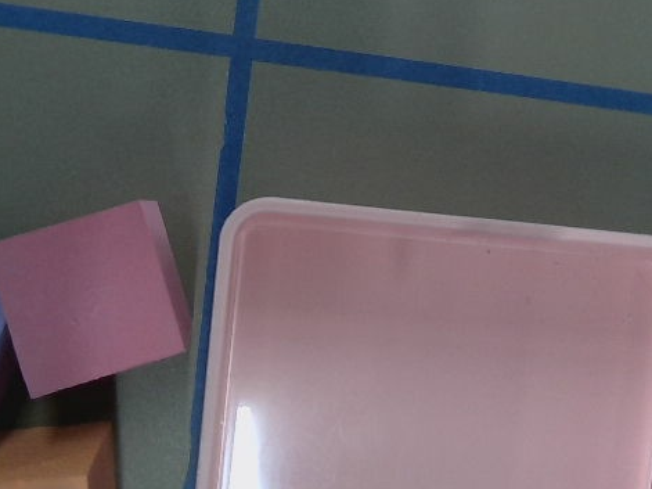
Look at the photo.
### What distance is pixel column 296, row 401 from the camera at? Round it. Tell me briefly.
Depth: 31 centimetres.

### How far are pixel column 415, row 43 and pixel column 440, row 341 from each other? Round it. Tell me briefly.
~14 centimetres

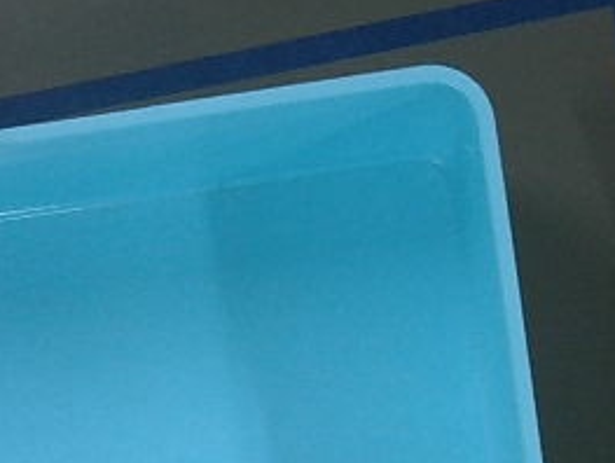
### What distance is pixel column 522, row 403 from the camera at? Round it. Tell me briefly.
Depth: 26 centimetres.

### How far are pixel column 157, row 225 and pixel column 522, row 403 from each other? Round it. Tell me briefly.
~16 centimetres

